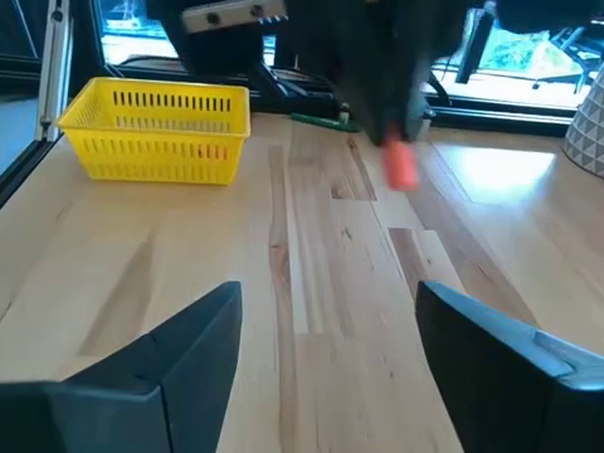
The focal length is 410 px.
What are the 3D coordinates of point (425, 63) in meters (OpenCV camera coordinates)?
(0.049, -0.065, 0.164)

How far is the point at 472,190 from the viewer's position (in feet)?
1.39

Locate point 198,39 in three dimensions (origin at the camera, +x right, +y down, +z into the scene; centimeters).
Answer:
(-4.4, -8.0, 17.3)

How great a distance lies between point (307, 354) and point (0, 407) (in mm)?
223

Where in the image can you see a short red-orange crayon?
[399,161]

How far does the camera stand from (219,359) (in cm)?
8.4

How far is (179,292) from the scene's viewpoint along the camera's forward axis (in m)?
0.27

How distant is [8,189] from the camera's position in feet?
1.10

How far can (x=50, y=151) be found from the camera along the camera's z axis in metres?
0.39

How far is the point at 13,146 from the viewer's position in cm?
40.2

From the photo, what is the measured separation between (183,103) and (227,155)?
0.11m

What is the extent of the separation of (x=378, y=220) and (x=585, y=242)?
7.67 inches

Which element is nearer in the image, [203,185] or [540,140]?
[203,185]

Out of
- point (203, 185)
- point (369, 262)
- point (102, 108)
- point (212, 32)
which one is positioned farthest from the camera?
point (102, 108)

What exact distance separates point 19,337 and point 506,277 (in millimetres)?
338

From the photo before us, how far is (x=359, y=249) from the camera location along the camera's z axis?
1.078 ft

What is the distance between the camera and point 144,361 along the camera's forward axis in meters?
0.06

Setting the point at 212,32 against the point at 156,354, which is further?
the point at 212,32
